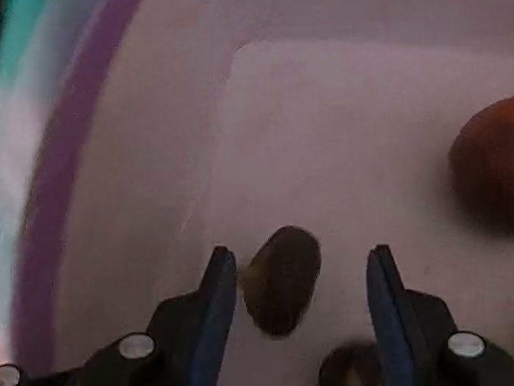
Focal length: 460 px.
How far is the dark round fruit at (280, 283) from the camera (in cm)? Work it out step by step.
Physical size ~ 3.6 cm
Edges: (251, 317), (318, 241)
Size in pixels = sqrt((318 - 251)**2 + (317 - 241)**2) = 101 px
Distance from the camera = focal length * physical size / size in pixels = 460 * 3.6 / 101 = 16.4 cm
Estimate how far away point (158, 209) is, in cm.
15.4
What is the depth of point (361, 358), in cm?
16.6
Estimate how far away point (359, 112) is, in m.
0.228
